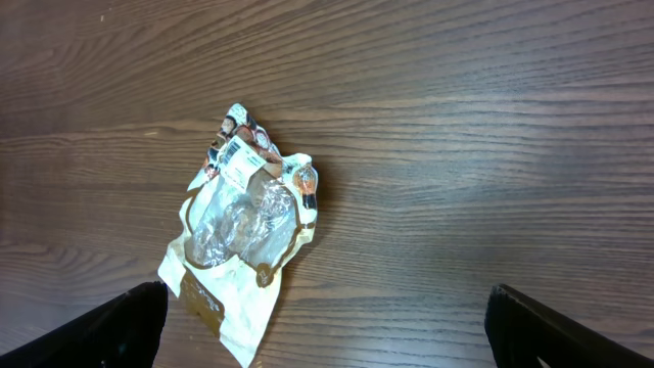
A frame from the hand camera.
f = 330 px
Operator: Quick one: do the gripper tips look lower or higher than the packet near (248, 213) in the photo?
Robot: Lower.
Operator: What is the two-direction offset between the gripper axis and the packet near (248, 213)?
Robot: 7.0 centimeters left, 8.0 centimeters down.
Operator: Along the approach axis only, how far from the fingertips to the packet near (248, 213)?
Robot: Approx. 19.1 centimeters.
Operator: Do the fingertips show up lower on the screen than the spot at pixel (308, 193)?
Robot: Yes.
